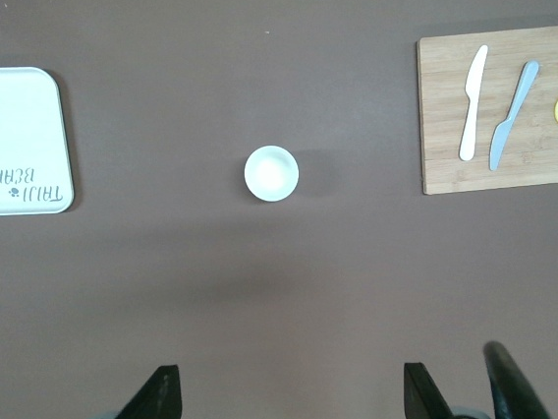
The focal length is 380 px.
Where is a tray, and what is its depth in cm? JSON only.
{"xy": [34, 141], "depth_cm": 58.7}
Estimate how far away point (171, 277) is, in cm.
63.7
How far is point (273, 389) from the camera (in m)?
0.678
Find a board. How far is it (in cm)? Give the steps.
Position in the image: (521, 106)
Endpoints: (519, 30), (533, 184)
Apparent span = √((533 - 519)² + (184 - 30)²) = 155 px
True span ≈ 23.9 cm
Distance = focal length · true span / apparent span = 380 · 23.9 / 155 = 58.6 cm
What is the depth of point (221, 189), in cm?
61.4
